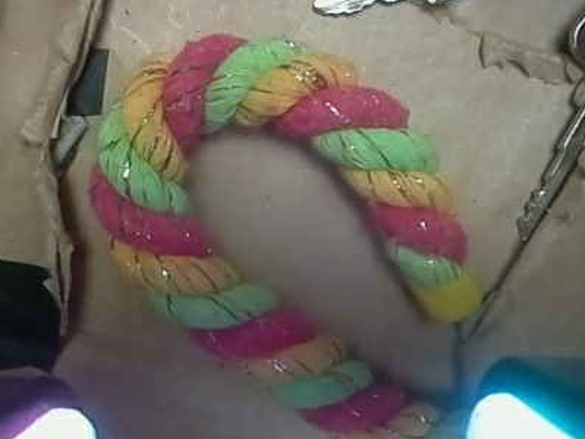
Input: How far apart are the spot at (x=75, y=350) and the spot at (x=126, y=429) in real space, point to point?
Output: 2.3 centimetres
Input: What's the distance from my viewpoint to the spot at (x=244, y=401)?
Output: 11.1 centimetres
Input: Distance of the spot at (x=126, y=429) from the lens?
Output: 11.1 centimetres
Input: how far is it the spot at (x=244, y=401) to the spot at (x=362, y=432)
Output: 2.8 centimetres
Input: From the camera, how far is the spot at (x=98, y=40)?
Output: 9.8 centimetres
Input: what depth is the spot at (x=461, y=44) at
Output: 10.3 centimetres
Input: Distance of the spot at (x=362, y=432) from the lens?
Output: 10.6 centimetres
